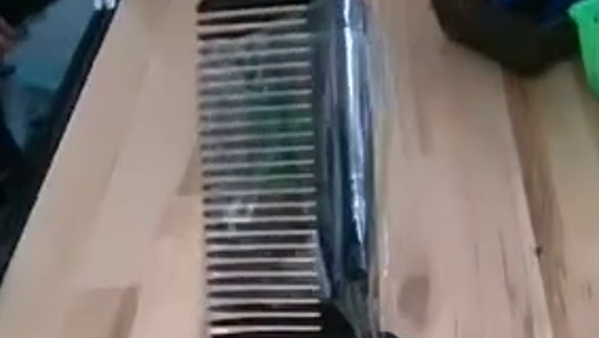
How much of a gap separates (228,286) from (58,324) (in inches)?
12.65

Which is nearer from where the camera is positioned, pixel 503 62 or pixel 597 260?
pixel 597 260

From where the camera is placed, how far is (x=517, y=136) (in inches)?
16.99

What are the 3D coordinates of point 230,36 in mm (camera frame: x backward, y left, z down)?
(-113, 11, -21)

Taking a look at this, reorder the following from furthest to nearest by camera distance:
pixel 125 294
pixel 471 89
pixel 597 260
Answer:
pixel 471 89 → pixel 125 294 → pixel 597 260

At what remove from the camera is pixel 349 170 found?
11.0cm

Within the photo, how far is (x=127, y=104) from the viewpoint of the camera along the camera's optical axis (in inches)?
21.44

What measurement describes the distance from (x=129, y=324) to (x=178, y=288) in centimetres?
3.4

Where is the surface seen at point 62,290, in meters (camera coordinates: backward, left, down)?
(-0.415, 0.145, 0.075)

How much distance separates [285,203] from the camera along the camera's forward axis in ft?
0.361

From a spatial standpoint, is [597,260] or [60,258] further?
[60,258]

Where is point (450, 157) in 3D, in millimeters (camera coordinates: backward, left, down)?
(-431, -95, -7)

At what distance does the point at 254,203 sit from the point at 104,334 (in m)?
0.306

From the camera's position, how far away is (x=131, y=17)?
0.644 m

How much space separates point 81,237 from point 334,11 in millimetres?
372

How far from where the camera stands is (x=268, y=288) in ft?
0.359

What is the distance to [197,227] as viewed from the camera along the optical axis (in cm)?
43.1

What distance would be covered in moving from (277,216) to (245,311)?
1.6 centimetres

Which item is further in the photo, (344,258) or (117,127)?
(117,127)

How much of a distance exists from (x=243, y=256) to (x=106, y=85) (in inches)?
19.30

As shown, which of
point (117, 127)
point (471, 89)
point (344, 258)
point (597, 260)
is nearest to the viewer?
point (344, 258)

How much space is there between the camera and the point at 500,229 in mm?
382

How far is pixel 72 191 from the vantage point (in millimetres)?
481
